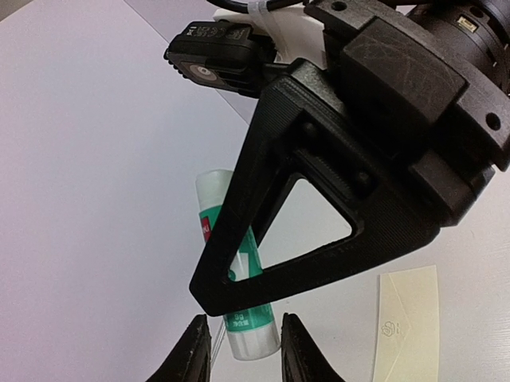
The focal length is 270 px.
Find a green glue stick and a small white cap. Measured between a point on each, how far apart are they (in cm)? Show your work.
Green glue stick: at (252, 332), depth ~ 8.8 cm
Small white cap: at (211, 183), depth ~ 10.3 cm
Gap across the image ~ 5.6 cm
Depth gap = 10.3 - 8.8 = 1.5 cm
Total distance = sqrt(gap across the image**2 + depth gap**2) = sqrt(5.6**2 + 1.5**2) = 5.8 cm
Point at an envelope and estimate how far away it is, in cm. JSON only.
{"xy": [408, 333], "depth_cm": 35.3}
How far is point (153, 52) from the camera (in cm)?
69.7
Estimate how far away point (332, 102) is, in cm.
6.9
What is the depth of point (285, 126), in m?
0.075
